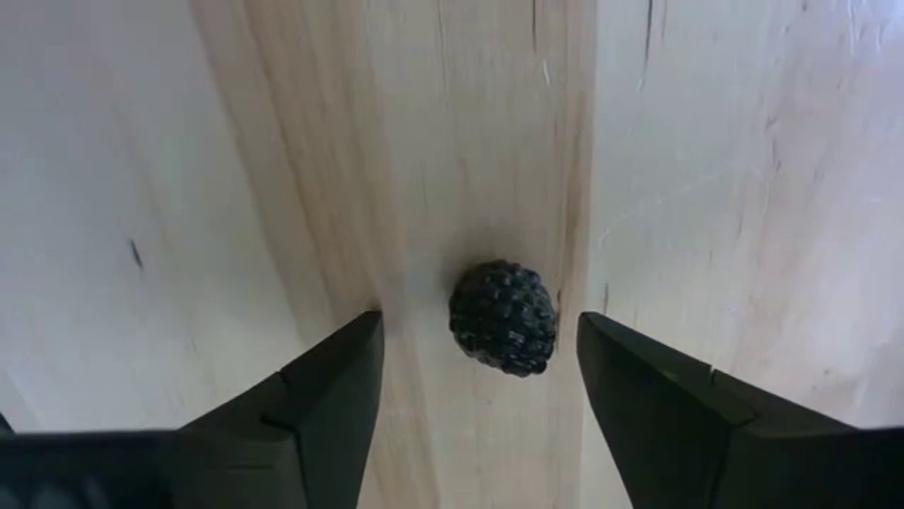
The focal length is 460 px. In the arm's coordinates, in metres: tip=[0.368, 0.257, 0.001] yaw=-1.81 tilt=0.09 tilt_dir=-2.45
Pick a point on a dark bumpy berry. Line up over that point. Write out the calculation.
Dark bumpy berry: at (500, 304)
Spot straight below the gripper: (492, 330)
Offset right in the image ≈ 0.000 m
Offset up in the image ≈ 0.014 m
Image right, in the arm's axes = (cos(yaw), sin(yaw)) = (cos(-1.81), sin(-1.81)) = (-0.237, -0.972)
Image up, in the arm's axes = (-sin(yaw), cos(yaw)) = (0.972, -0.237)
Move = offset right * image right + offset up * image up = 0.000 * (-0.237, -0.972) + 0.014 * (0.972, -0.237) = (0.014, -0.003) m
Goal = tip + move = (0.368, 0.257) + (0.014, -0.003) = (0.382, 0.254) m
Distance to move = sqrt(0.014^2 + (-0.003)^2) = 0.014 m
Lined up to begin with (within 0.02 m)? 0.014 < 0.02, so yes
